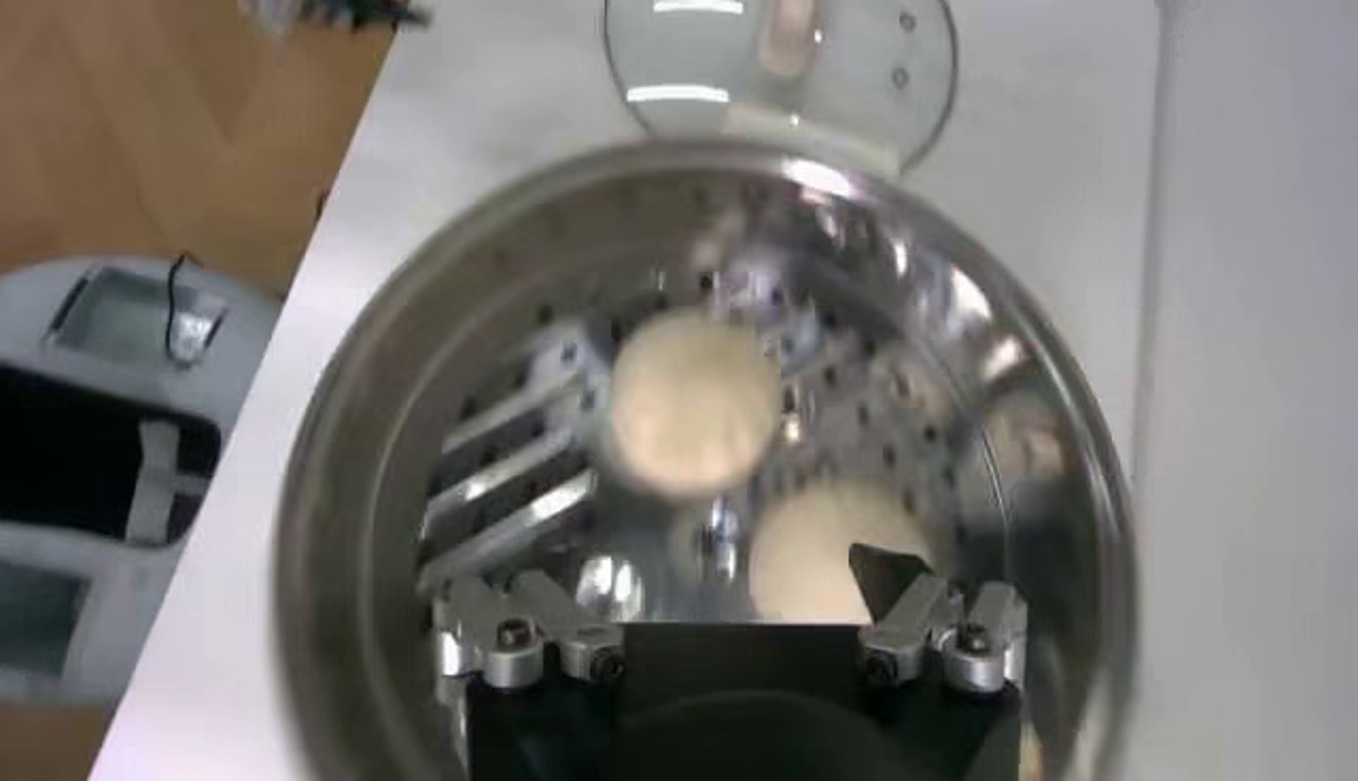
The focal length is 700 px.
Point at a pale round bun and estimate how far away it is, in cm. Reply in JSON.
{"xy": [694, 372], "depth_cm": 27.3}
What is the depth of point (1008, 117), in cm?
55.5
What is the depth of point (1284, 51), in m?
0.596
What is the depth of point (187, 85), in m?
1.267
